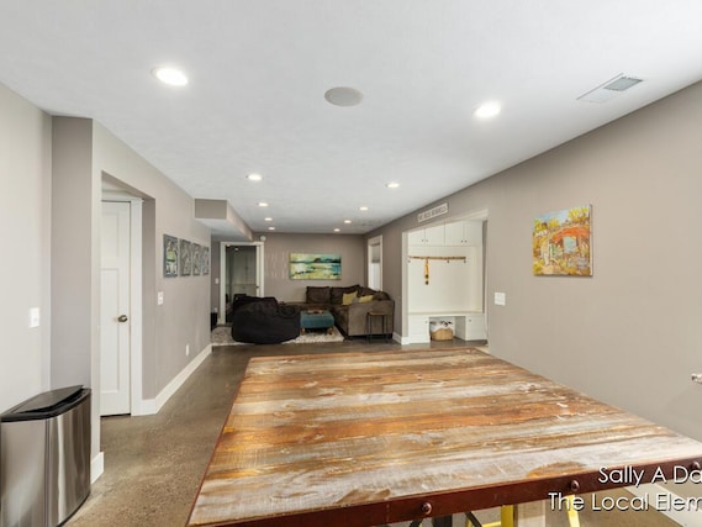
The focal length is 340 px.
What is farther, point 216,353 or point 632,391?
point 216,353

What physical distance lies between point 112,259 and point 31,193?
4.45 feet

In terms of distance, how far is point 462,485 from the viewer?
0.75 meters

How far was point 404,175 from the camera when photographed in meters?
3.57

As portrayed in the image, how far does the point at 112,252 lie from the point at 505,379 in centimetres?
348

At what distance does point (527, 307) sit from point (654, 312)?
3.61ft

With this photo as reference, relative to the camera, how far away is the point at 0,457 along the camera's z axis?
177 centimetres

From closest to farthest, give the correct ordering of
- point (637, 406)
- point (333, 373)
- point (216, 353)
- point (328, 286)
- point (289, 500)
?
point (289, 500) < point (333, 373) < point (637, 406) < point (216, 353) < point (328, 286)

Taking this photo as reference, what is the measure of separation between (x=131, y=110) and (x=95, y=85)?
0.29m

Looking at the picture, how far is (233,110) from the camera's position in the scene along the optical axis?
2134 millimetres

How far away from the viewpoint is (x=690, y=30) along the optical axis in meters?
1.35

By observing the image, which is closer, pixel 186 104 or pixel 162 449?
pixel 186 104

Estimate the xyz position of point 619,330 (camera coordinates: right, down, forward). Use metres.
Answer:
(1.74, 0.43, 2.17)

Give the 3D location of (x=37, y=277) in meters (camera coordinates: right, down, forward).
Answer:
(-1.84, 0.08, 2.10)

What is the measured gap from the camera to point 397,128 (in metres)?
2.38

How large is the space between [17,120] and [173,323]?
2464 millimetres

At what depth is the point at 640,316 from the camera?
2039mm

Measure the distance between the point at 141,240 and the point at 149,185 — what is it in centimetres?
53

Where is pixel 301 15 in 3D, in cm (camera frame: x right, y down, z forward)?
(-19, -95, 132)

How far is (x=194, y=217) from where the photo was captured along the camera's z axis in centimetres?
477

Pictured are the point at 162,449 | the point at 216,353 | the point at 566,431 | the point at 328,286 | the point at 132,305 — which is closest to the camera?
the point at 566,431

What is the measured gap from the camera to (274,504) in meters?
0.70

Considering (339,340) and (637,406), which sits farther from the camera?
(339,340)
